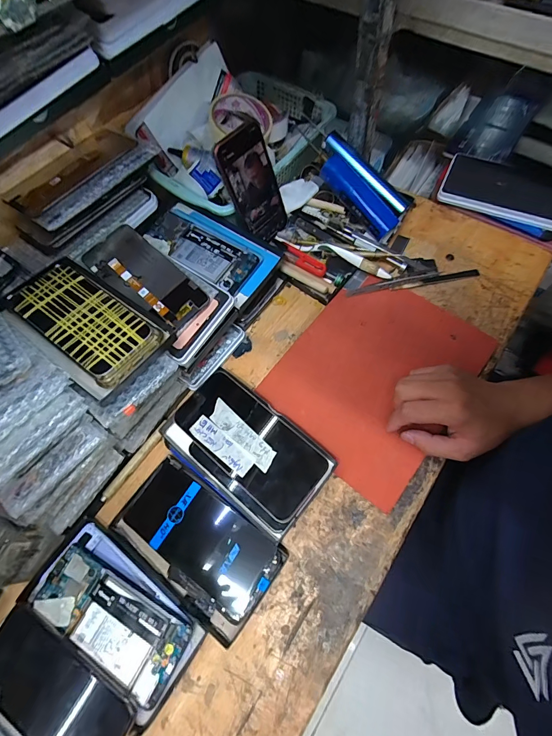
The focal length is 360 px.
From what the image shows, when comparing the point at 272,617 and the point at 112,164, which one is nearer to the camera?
the point at 272,617

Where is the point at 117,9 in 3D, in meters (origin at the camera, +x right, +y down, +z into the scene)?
(-0.146, -0.331, 0.325)

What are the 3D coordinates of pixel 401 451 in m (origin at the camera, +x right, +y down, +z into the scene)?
(0.140, 0.091, 0.394)

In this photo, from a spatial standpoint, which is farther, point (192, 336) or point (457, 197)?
point (457, 197)

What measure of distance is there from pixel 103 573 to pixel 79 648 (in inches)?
2.36

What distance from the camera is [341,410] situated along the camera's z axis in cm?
42.3

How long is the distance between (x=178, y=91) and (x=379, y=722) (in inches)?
51.31

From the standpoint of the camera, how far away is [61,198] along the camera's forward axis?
40.1cm

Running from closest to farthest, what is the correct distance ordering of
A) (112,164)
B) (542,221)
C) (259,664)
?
(259,664) < (112,164) < (542,221)

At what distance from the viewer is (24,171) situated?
419 mm

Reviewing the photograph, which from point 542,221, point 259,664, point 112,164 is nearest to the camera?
point 259,664

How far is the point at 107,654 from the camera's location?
343 mm

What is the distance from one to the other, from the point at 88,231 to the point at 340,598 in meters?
0.496

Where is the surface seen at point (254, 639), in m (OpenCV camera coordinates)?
(-0.020, 0.261, 0.352)

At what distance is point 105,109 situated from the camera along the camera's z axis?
0.442 m

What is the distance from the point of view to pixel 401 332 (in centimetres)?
45.0

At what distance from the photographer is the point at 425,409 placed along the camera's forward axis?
1.182 ft

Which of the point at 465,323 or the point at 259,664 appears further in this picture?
the point at 465,323

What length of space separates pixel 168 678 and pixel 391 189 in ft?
2.028

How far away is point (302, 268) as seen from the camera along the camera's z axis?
0.483 m

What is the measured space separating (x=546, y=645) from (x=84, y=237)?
1.847 feet

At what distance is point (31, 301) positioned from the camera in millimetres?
377

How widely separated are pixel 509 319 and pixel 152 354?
17.01 inches
